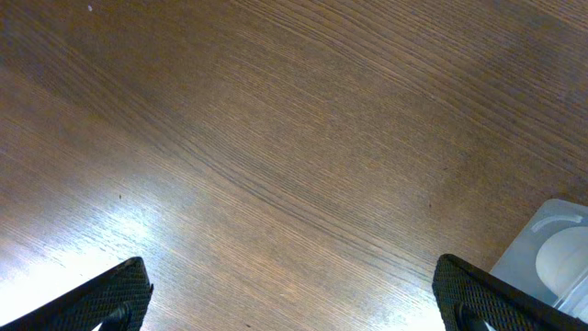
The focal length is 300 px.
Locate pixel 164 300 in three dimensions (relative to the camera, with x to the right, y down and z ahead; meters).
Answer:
(-0.157, 0.161, 0.356)

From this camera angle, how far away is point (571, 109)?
10.23 inches

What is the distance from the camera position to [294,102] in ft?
0.968

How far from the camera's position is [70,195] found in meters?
0.352

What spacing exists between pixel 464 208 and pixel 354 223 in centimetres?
10.7

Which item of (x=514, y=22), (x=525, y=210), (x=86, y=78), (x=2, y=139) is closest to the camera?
(x=514, y=22)

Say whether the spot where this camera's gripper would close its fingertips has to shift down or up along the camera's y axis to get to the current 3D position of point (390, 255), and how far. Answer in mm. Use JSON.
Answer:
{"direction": "down", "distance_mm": 58}

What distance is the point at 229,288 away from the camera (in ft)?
1.116

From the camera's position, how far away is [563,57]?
25.4 cm

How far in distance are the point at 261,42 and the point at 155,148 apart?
160 millimetres

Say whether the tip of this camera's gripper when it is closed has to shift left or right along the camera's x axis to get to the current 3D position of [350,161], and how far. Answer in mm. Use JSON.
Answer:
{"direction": "right", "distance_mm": 56}

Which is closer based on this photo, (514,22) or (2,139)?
(514,22)

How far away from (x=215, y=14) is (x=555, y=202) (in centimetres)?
36.8

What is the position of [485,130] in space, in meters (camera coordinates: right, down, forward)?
(0.175, -0.033, 0.273)

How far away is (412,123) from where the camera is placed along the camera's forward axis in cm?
28.2

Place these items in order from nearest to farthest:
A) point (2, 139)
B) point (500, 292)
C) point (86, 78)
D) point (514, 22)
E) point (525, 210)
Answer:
point (500, 292) < point (514, 22) < point (525, 210) < point (86, 78) < point (2, 139)

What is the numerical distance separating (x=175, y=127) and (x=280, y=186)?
129 mm

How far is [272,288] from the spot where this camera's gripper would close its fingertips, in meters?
0.259

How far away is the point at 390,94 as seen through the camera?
28.0 cm

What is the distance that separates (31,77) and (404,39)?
1.322 feet

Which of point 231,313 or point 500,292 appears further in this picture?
point 231,313

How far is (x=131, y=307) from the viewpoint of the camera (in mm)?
85

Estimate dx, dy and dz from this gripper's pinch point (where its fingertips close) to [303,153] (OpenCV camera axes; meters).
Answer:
(0.009, -0.047, 0.207)

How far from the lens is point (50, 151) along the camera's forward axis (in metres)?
0.345

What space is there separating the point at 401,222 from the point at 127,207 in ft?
0.995

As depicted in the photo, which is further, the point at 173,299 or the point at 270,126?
the point at 173,299

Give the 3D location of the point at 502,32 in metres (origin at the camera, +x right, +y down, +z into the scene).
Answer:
(0.181, -0.117, 0.258)
